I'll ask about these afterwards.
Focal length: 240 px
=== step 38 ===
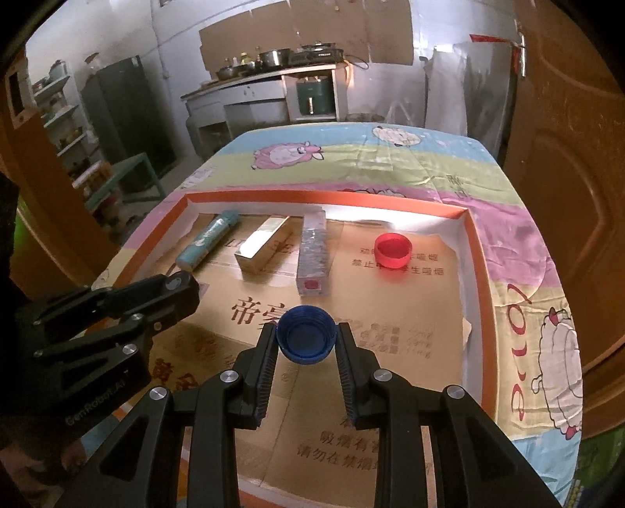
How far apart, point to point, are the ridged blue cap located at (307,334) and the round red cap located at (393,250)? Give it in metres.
0.101m

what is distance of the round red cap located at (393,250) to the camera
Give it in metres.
0.179m

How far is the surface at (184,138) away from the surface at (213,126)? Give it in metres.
0.861m

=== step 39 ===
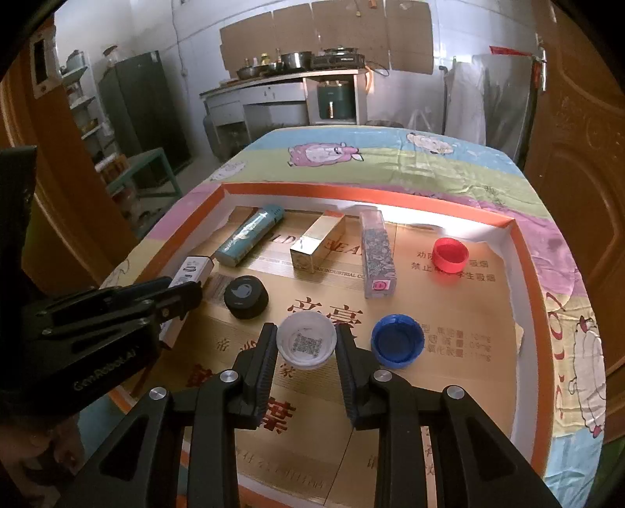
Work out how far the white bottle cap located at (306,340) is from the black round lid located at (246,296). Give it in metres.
0.056m

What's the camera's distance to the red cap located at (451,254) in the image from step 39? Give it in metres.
0.163m

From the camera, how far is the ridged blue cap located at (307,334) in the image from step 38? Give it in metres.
0.119m

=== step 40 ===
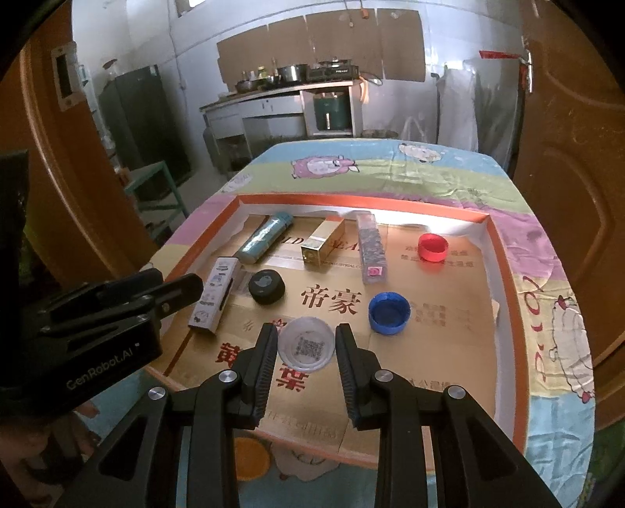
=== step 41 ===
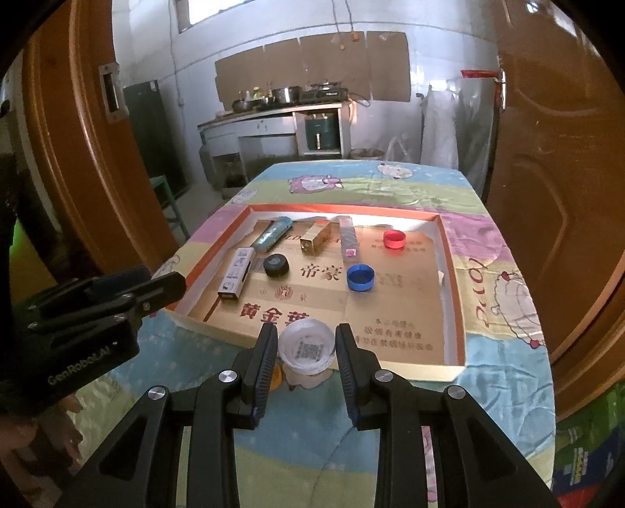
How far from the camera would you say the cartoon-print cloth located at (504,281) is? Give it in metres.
0.235m

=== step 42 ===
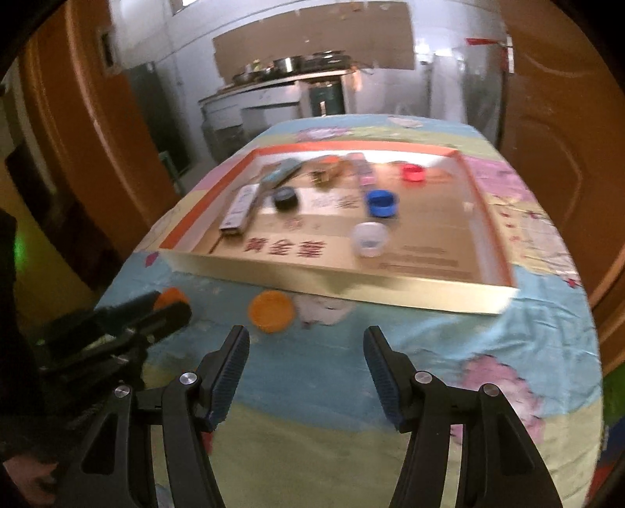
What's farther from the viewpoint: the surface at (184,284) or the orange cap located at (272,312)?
the surface at (184,284)

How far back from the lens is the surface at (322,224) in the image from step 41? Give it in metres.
0.332m

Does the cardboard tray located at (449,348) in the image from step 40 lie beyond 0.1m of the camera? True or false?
true

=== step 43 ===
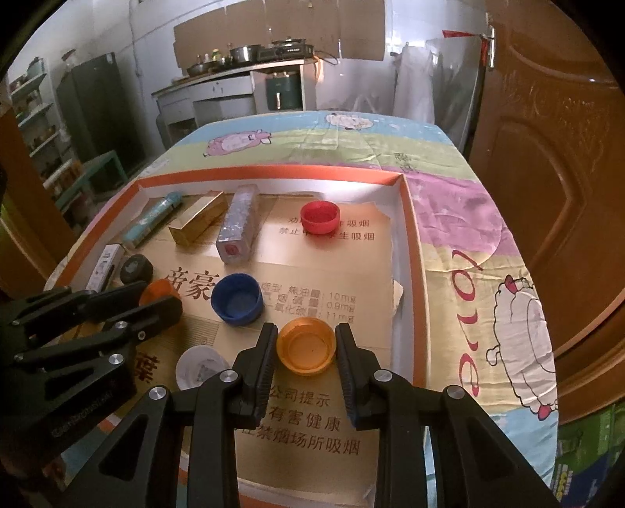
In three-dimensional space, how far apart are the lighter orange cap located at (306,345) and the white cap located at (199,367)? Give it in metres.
0.060m

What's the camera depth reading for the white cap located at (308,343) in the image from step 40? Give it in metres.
0.122m

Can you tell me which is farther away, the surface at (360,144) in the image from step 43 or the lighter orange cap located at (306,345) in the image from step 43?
the surface at (360,144) in the image from step 43

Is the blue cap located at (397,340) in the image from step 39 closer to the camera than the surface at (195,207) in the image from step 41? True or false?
true

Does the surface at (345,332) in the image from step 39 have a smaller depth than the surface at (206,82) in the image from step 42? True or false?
true

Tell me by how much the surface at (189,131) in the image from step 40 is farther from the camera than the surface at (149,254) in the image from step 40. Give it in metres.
1.897m

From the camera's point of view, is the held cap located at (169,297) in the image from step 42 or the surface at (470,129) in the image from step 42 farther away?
the surface at (470,129) in the image from step 42

